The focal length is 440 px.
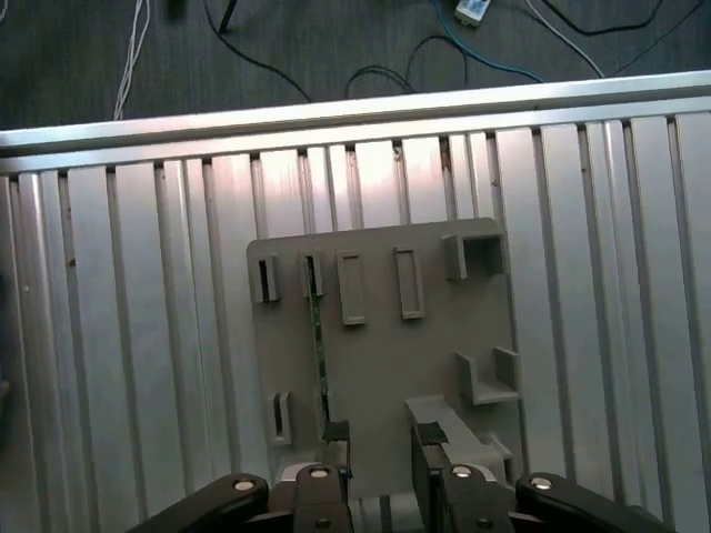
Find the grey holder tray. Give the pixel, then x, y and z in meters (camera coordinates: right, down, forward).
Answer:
(378, 355), at (0.020, 0.067, 0.358)

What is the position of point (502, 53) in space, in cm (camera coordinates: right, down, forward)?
(42.7, -62.8, 125.0)

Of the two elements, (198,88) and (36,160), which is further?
(198,88)

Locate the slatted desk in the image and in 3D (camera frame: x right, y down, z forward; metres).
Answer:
(134, 334), at (-0.179, 0.051, 0.359)

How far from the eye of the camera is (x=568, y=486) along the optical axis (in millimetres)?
105

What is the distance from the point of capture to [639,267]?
37.4cm

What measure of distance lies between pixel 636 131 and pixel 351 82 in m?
0.98

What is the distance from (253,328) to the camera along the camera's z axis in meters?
0.36

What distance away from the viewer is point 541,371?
367mm

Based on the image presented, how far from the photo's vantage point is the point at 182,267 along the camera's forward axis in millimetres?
362

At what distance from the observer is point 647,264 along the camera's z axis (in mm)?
372

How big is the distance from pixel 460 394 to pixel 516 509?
10.29 inches

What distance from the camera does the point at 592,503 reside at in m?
0.10

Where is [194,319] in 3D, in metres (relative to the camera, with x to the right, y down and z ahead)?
(-0.130, 0.038, 0.362)

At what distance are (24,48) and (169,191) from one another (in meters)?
1.29

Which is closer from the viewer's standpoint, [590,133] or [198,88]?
[590,133]

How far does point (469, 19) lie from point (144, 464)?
1324mm

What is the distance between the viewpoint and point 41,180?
14.16 inches
